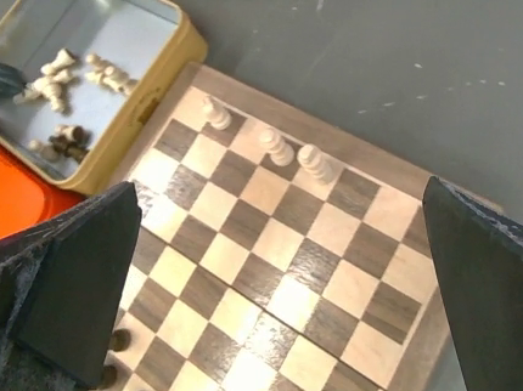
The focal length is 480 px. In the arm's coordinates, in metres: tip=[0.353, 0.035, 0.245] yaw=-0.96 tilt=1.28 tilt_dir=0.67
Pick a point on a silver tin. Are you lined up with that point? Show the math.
Silver tin: at (155, 29)
Going straight down, the gripper lands at: (347, 271)
Gap right in the picture: about -0.182 m
Gap up in the picture: about 0.240 m
Picture right, in the arm's axes = (cos(yaw), sin(yaw)) = (cos(-0.96), sin(-0.96)) = (0.574, -0.819)
Picture up, in the arm's axes = (-sin(yaw), cos(yaw)) = (0.819, 0.574)
Move = gap right * picture right + gap up * picture up = -0.182 * (0.574, -0.819) + 0.240 * (0.819, 0.574) = (0.092, 0.287) m
Target = tip + move = (0.353, 0.035) + (0.092, 0.287) = (0.445, 0.322) m
Length of the move = sqrt(0.092^2 + 0.287^2) = 0.301 m
Lined up (within 0.02 m)? 0.301 >= 0.02, so no
